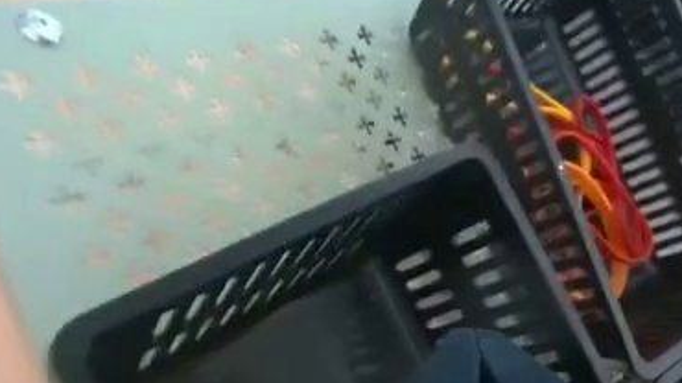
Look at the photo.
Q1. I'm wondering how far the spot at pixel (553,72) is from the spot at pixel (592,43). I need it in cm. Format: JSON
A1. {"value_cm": 2.2}

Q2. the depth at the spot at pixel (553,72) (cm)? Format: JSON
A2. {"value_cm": 26.3}

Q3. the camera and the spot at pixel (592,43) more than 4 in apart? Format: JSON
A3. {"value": true}

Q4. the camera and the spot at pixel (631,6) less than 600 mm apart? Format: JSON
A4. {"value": true}

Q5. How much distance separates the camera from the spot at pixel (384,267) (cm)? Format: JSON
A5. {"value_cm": 19.1}

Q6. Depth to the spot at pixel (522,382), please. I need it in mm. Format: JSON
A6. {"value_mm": 77}

